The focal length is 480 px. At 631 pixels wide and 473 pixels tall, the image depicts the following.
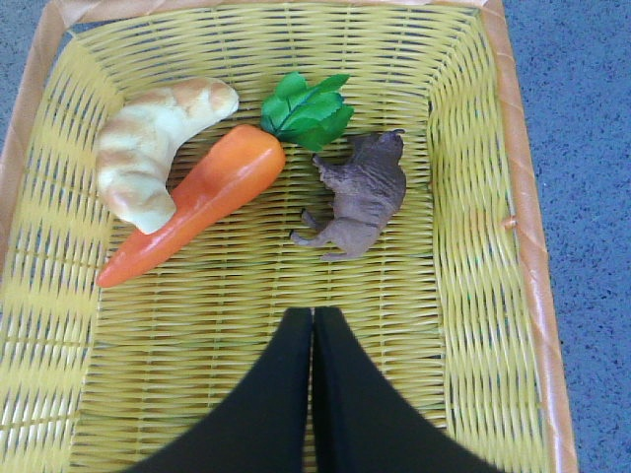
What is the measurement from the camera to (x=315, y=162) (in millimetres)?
311

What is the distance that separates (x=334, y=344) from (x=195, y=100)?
0.25 metres

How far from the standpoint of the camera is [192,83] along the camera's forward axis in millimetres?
315

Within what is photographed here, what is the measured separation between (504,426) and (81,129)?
0.30 metres

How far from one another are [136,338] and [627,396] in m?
0.30

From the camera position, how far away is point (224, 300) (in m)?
0.31

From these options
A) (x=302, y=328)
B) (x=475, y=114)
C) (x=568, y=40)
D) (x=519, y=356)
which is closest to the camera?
(x=302, y=328)

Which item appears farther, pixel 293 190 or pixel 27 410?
pixel 293 190

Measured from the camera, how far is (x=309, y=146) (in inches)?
12.47

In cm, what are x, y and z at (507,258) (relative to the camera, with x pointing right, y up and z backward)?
(10.4, -1.8, -26.0)

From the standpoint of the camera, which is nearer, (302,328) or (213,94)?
(302,328)

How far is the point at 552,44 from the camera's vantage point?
0.36m

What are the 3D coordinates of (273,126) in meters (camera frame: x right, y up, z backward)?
(-0.025, 0.063, -0.311)

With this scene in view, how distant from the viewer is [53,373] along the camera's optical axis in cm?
27.5

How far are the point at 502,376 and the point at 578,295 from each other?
9.6 centimetres

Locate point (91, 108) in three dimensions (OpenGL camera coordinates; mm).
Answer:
(-143, 75, -317)

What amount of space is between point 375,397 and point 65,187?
10.86 inches

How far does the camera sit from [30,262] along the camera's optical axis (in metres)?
0.27

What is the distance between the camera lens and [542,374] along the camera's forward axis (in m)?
0.23

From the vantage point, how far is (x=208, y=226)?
1.005 feet

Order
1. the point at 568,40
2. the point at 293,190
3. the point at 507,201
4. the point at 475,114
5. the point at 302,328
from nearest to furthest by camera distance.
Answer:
1. the point at 302,328
2. the point at 507,201
3. the point at 475,114
4. the point at 293,190
5. the point at 568,40

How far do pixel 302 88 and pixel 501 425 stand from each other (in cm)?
21.9
